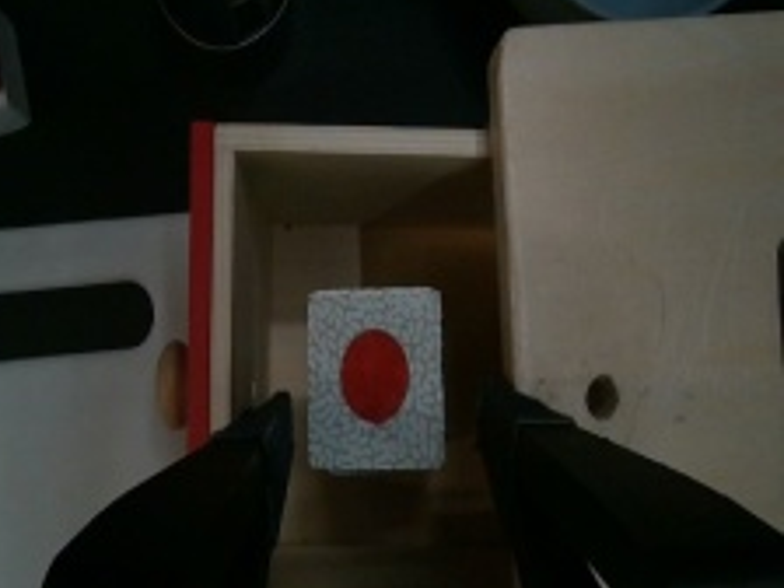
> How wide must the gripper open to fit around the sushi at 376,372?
about 3.8 centimetres
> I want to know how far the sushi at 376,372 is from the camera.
about 15.6 centimetres
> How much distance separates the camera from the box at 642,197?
about 14.8 centimetres
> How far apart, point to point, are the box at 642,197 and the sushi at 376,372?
about 8.1 centimetres
